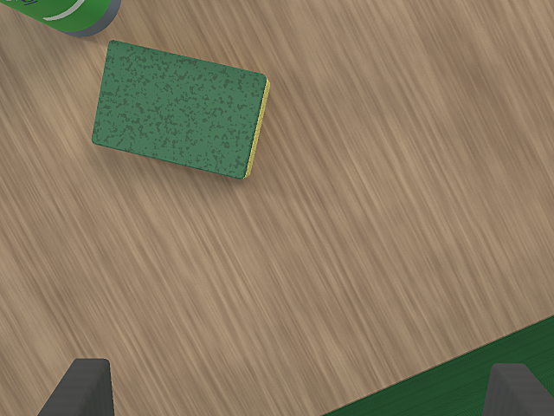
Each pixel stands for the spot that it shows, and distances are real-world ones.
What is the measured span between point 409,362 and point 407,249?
0.289 feet

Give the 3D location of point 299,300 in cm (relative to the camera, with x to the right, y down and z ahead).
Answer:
(1.8, 7.1, 35.3)

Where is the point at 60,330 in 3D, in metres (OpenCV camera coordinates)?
(-0.177, 0.100, 0.374)

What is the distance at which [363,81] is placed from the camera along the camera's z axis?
0.33 meters

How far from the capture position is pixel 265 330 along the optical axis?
1.175ft

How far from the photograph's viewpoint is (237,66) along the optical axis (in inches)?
13.30

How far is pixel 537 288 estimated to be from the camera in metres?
0.34

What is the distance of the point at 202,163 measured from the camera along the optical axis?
1.046 ft

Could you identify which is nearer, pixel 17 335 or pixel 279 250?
pixel 279 250

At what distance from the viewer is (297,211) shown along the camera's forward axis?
0.35 m

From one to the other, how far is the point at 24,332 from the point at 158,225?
5.78 inches

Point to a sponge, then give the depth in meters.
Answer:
(180,109), 0.316 meters

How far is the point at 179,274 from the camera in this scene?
0.36m

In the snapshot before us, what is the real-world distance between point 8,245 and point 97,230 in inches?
3.02

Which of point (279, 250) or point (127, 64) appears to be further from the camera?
point (279, 250)

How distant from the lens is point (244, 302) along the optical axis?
14.06 inches

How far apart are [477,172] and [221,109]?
0.19m

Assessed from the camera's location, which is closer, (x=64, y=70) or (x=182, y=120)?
(x=182, y=120)
